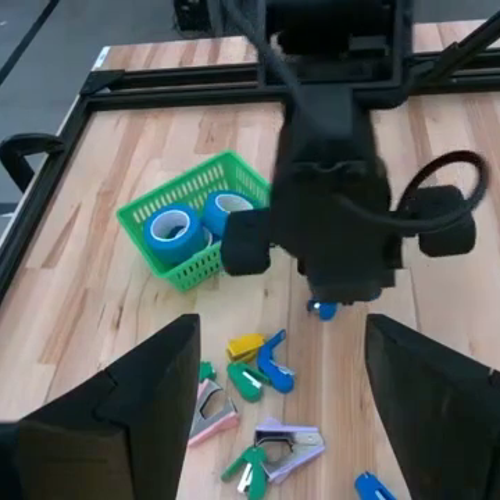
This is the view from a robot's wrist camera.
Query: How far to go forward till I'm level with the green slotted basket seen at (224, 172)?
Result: about 17.0 in
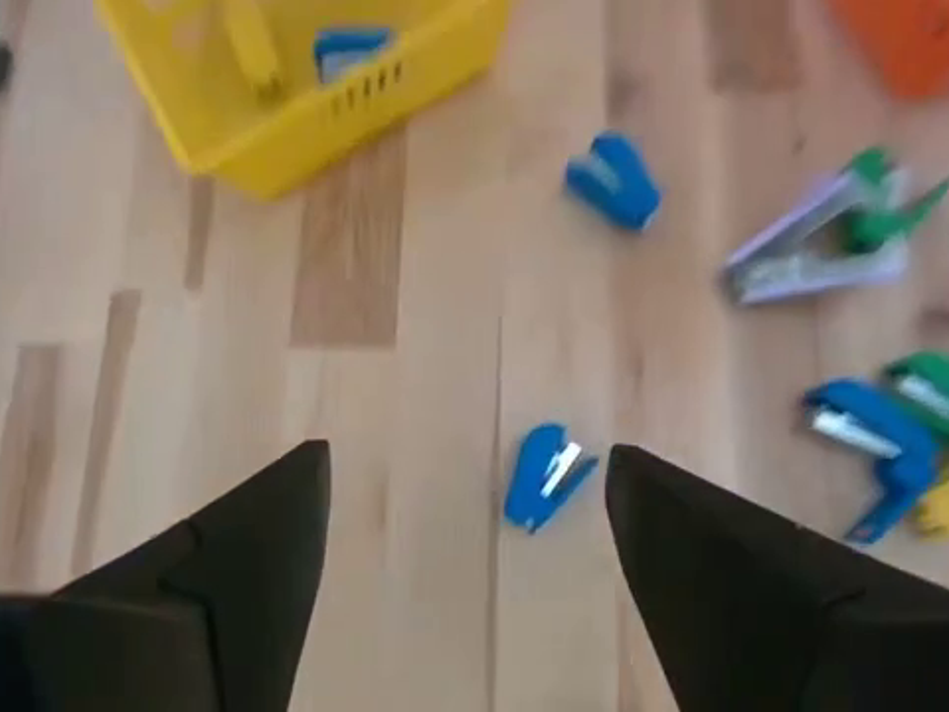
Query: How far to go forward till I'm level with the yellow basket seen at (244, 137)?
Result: about 6.1 in
